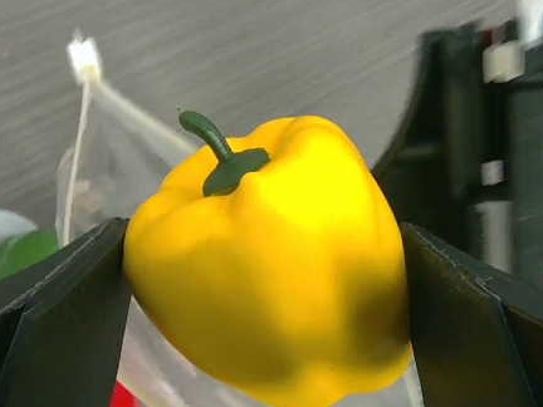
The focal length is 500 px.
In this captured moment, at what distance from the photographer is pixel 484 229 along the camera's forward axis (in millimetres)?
146

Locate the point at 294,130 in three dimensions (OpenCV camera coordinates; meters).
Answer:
(0.006, -0.019, 0.129)

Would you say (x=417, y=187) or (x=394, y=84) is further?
(x=394, y=84)

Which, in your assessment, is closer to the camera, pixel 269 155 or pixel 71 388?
pixel 71 388

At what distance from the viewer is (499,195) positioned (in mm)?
143

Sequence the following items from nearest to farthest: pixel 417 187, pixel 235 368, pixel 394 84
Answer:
pixel 235 368
pixel 417 187
pixel 394 84

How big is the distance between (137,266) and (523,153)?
0.348 ft

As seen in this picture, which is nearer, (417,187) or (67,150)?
(417,187)

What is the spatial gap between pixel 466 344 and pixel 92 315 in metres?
0.083

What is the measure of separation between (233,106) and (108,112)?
4.27 inches

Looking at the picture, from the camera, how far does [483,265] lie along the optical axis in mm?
110

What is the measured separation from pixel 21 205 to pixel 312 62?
28.6cm

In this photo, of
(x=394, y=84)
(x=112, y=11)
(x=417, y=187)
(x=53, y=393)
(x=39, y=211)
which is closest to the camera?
(x=53, y=393)

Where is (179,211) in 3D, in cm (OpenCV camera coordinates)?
(-2.2, 0.2, 12.0)

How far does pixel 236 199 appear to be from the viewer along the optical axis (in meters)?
0.112

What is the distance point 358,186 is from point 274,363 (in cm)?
4.7

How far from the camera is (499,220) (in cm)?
14.3

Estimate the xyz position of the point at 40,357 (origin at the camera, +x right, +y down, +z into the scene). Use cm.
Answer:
(-4.2, 2.8, 9.1)

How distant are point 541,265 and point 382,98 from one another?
1.213ft

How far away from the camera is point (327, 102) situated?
18.50 inches

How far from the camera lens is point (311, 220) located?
11.1 centimetres

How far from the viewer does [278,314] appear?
4.45 inches

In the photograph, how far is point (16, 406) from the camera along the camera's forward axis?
83 mm
